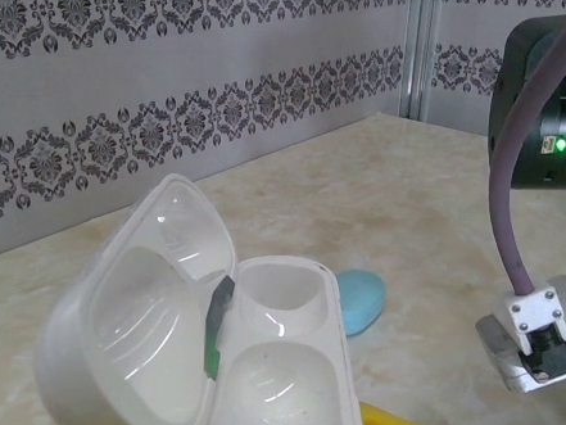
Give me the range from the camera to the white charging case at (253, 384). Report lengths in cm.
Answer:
7
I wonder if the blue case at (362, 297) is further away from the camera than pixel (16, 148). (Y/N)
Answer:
N
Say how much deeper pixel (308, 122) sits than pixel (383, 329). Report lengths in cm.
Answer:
38
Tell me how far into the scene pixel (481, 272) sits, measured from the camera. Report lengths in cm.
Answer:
43
